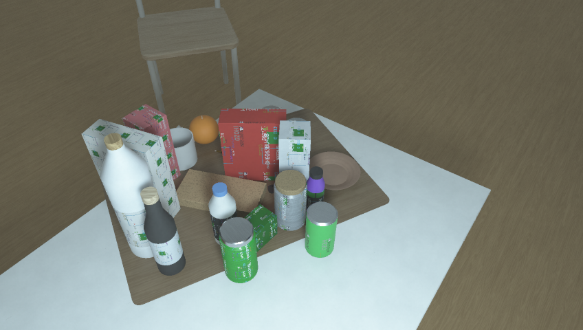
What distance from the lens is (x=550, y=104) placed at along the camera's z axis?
7.996ft

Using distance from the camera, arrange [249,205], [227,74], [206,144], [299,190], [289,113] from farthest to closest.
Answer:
[227,74]
[289,113]
[206,144]
[249,205]
[299,190]

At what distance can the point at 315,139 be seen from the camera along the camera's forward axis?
4.121 ft

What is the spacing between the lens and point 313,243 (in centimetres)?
92.9

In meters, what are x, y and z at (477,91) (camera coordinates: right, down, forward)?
(1.085, -0.431, 2.525)

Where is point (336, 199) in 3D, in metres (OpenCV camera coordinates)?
(0.114, 0.086, 1.092)

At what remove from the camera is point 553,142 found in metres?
2.198

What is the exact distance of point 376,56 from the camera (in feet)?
9.180

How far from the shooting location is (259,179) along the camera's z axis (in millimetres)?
1132

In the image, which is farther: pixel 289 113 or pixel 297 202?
pixel 289 113

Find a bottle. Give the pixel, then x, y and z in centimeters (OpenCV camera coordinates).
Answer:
(315, 186), at (5.4, 5.0, 99.1)

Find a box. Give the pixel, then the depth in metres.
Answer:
(262, 225), 0.946 metres

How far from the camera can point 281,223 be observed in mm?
1003

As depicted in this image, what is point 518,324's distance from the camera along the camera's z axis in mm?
1499

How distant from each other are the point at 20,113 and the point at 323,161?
1.953m

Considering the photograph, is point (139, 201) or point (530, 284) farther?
point (530, 284)

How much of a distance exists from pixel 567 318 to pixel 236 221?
133.3cm

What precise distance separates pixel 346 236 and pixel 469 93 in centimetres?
184.4

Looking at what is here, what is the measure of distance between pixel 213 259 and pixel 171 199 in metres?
0.175
